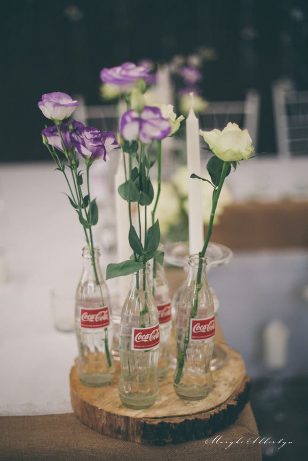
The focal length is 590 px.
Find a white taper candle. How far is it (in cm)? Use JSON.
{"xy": [194, 183], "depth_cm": 83.4}
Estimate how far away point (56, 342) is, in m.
1.11
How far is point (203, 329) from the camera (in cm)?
80.5
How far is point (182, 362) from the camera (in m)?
0.82
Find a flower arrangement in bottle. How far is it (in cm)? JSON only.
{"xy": [87, 213], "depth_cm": 80.2}
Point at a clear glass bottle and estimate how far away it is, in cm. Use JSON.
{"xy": [194, 334], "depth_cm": 80.4}
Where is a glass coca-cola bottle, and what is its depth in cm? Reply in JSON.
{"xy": [139, 344], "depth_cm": 78.0}
